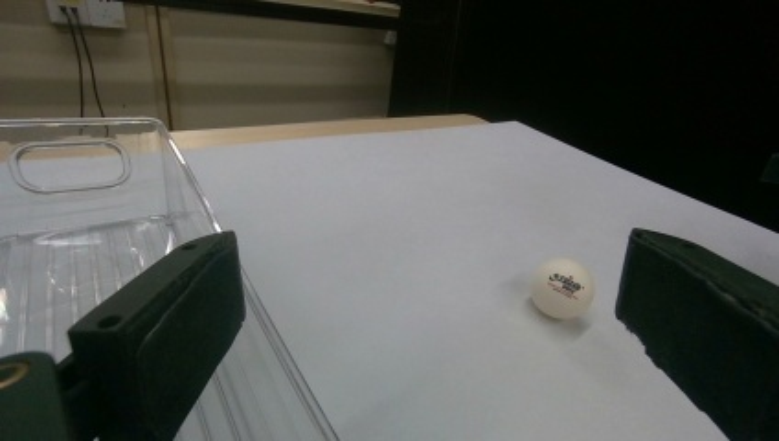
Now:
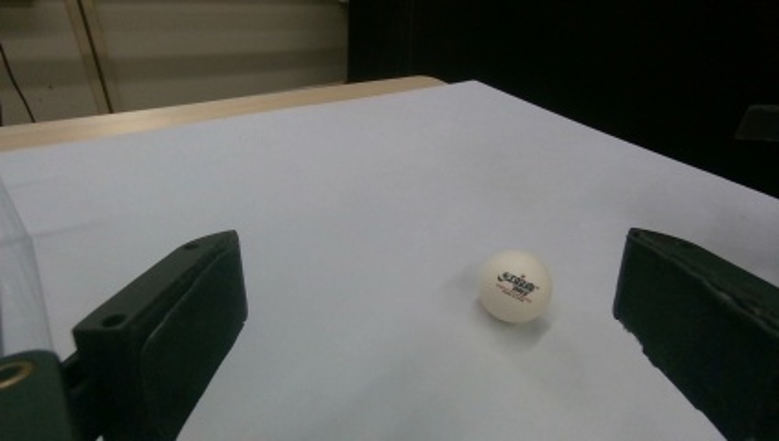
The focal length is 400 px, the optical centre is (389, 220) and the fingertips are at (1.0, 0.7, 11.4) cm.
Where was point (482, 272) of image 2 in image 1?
[532, 276]
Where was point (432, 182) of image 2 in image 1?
[482, 204]
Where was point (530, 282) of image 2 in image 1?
[576, 282]
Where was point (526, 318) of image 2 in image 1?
[572, 314]
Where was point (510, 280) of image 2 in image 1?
[560, 280]
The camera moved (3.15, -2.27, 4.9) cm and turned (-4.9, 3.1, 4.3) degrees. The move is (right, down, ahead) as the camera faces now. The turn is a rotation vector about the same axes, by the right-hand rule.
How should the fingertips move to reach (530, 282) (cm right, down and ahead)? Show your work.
Same point in image 1: (576, 282)
Lens distortion: small
With the camera's turn undone = (576, 282) rotated by (4.9, -3.1, -4.3) degrees = (552, 233)
Disparity in y = 233 − 282 = -49 px
Pixels from centre = 233 − 220 = 13 px
Depth = (focal length × move down − pixels from centre × move ahead) / disparity = (400 × (-2.27) − 13 × 4.9) / (-49) = (-908 − 63.7) / (-49) = -971.7 / (-49) = 19.8 cm
Right of the camera = (x − centre x) × depth / focal length = (530 − 389) × 19.8 / 400 = 7.0 cm
Down from the camera = (y − centre y) × depth / focal length = (282 − 220) × 19.8 / 400 = 3.1 cm
From the fingertips = (right, down, depth) − fingertips = (7.0, 3.1, 19.8) − (1.0, 0.7, 11.4) = (6.0, 2.4, 8.4) cm
Between the fingers? no
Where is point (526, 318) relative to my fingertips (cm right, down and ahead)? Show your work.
Same point in image 1: (572, 314)
Lens distortion: small
With the camera's turn undone = (572, 314) rotated by (4.9, -3.1, -4.3) degrees = (549, 264)
Disparity in y = 264 − 318 = -54 px
Pixels from centre = 264 − 220 = 44 px
Depth = (focal length × move down − pixels from centre × move ahead) / disparity = (400 × (-2.27) − 44 × 4.9) / (-54) = (-908 − 215.6) / (-54) = -1123.6 / (-54) = 20.8 cm
Right of the camera = (x − centre x) × depth / focal length = (526 − 389) × 20.8 / 400 = 7.1 cm
Down from the camera = (y − centre y) × depth / focal length = (318 − 220) × 20.8 / 400 = 5.1 cm
From the fingertips = (right, down, depth) − fingertips = (7.1, 5.1, 20.8) − (1.0, 0.7, 11.4) = (6.1, 4.4, 9.4) cm
Between the fingers? no
